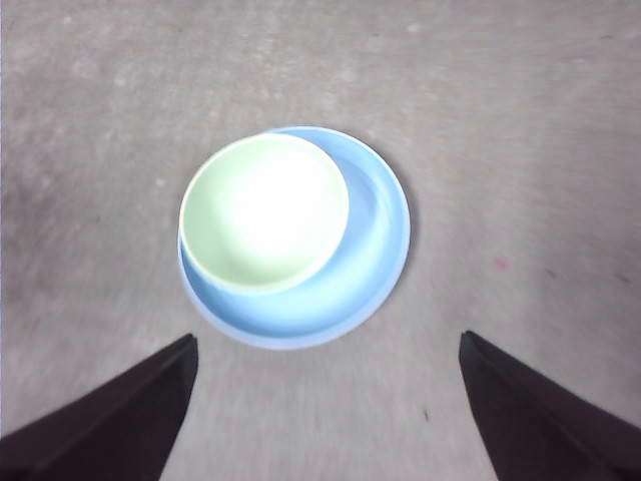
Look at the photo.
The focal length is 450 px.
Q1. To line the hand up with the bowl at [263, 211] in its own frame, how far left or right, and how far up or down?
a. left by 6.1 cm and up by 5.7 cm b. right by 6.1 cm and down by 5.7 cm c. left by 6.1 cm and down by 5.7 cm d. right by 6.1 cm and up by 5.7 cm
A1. c

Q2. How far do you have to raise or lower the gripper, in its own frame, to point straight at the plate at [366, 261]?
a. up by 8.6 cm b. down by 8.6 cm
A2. b

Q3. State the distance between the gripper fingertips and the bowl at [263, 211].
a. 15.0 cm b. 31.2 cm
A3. b

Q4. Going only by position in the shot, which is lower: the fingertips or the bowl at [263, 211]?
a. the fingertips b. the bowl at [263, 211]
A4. a

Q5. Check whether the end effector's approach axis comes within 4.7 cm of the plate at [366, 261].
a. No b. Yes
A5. a

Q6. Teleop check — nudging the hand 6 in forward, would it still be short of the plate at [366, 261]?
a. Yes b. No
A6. a

